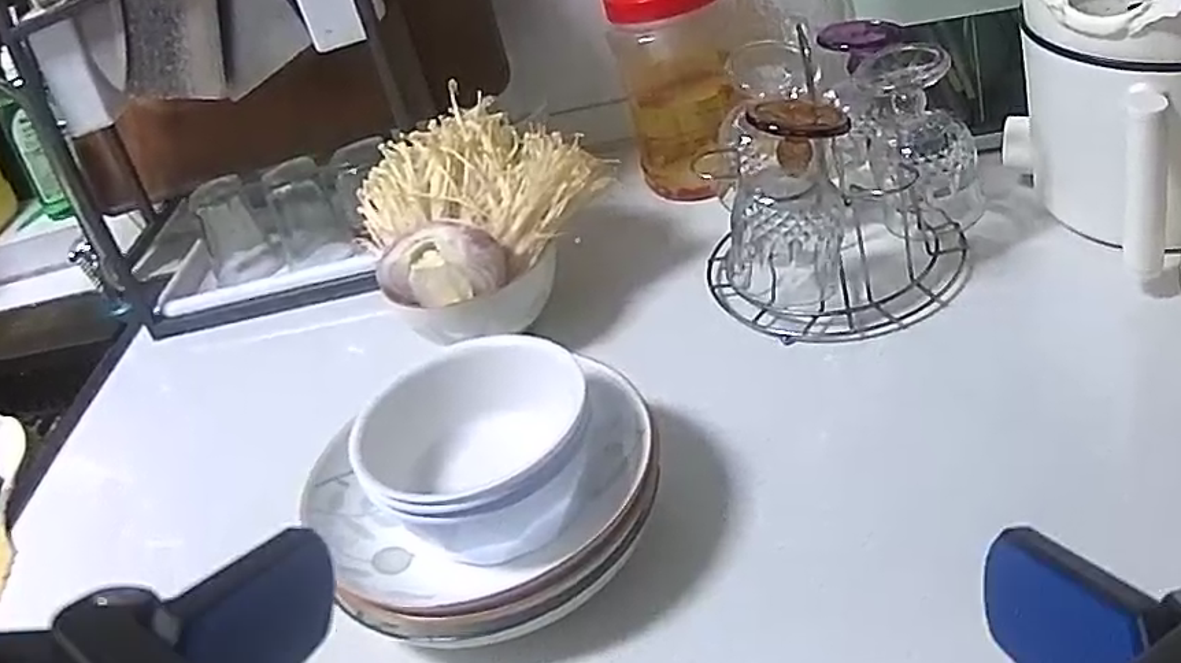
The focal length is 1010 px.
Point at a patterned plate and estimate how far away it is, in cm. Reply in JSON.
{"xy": [381, 569], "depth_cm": 47.9}
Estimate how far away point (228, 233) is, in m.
0.812
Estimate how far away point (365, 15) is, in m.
0.664
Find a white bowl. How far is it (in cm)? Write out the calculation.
Position in the image: (480, 419)
Opposite edges: (361, 484), (583, 373)
Span in pixels = √((583 − 361)² + (484 − 373)²) = 248 px
Physical span ≈ 12.3 cm
Depth = focal length × physical span ÷ span in pixels = 1010 × 12.3 ÷ 248 = 50.1 cm
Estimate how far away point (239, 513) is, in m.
0.583
